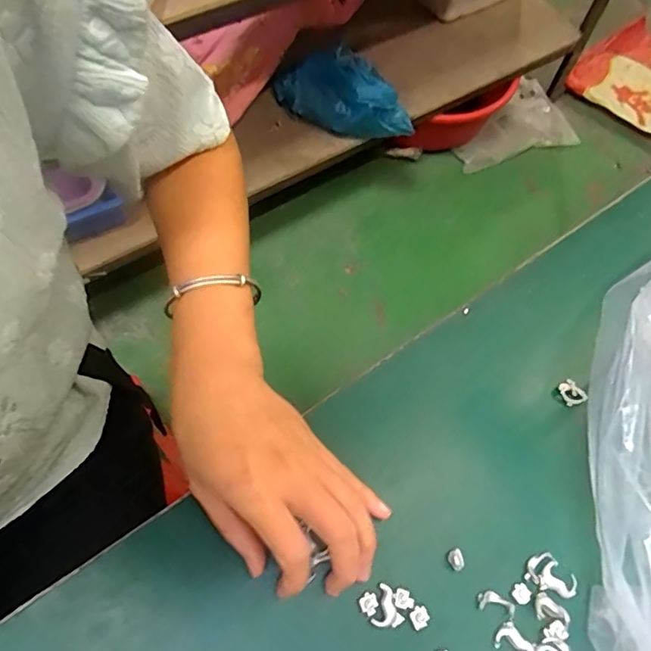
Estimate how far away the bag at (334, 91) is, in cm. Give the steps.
Edges: (284, 72), (411, 135)
True span ≈ 29.7 cm
Span in the image = √((411 - 284)² + (135 - 72)²) = 142 px
Focal length ≈ 520 px
Depth = focal length · true span / span in the image = 520 · 29.7 / 142 = 108.8 cm
